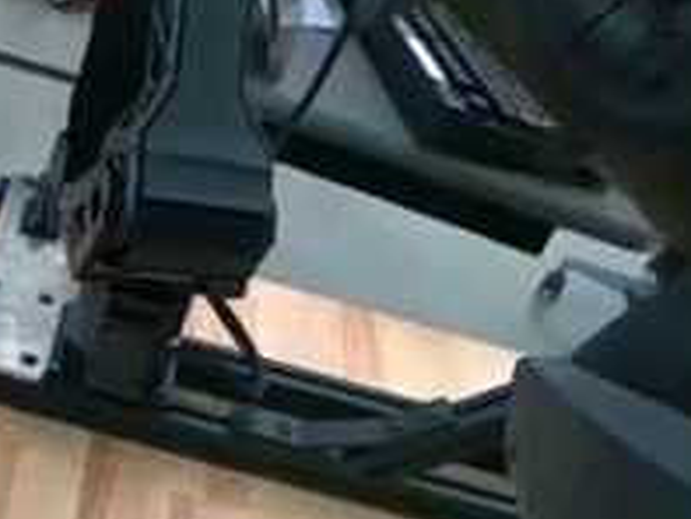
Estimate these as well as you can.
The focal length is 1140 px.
whats closer to the camera pixel (569, 496) or pixel (454, 289) pixel (569, 496)
whats closer to the camera pixel (640, 113) or pixel (8, 292) pixel (640, 113)
depth from camera for pixel (8, 327) 22.4 in
Measure the straight-line distance from pixel (569, 496) to pixel (8, 327). 20.0 in
Pixel (50, 366) — depth? 22.0 in
Quick one: depth of pixel (254, 142)? 19.9 in
